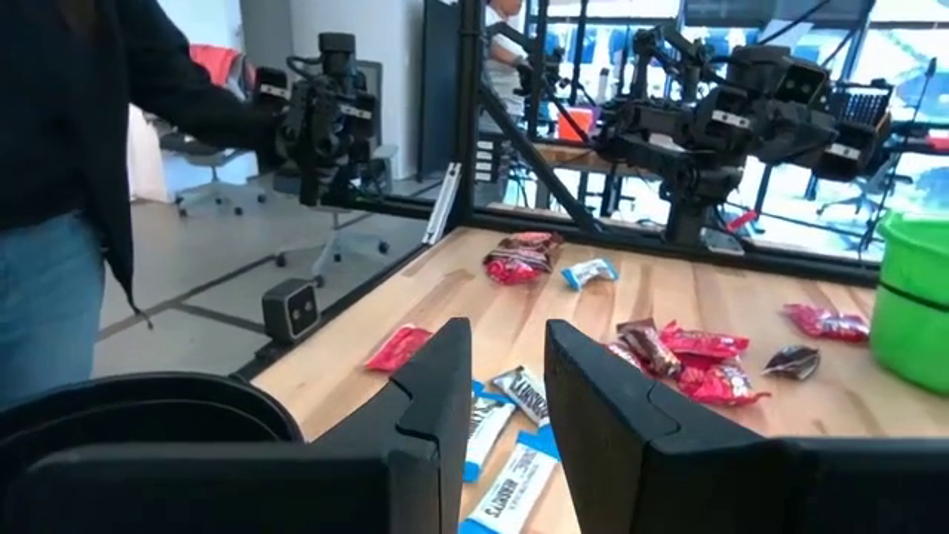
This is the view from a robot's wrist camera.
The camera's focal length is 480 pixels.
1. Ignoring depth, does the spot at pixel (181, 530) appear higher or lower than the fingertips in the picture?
Lower
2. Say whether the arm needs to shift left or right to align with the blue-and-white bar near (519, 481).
Right
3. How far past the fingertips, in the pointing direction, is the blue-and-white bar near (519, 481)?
5.5 inches
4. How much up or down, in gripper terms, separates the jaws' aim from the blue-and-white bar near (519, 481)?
Down by 7.1 inches
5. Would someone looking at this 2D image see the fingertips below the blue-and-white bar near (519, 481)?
No
